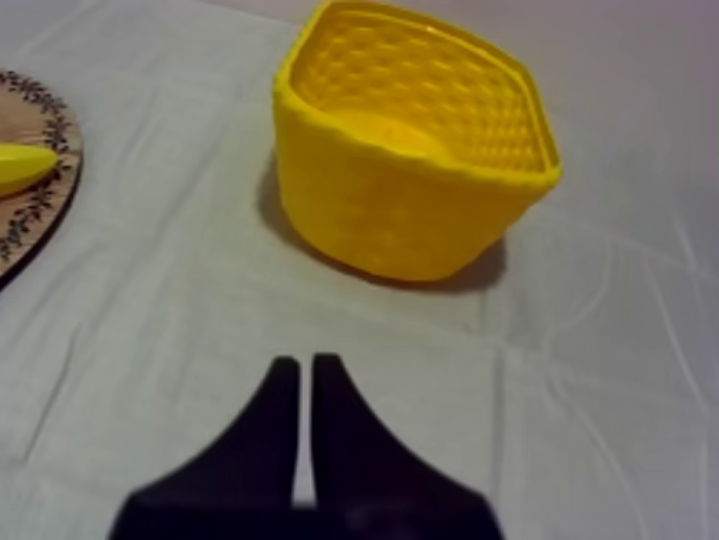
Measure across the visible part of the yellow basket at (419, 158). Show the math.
Physical size ≈ 15.6 cm
Edge pixels: (276, 83), (525, 208)
Size in the image = √((525 - 276)² + (208 - 83)²) = 279 px
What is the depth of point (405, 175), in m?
0.284
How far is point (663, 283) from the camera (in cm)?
44.3
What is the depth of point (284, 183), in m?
0.340
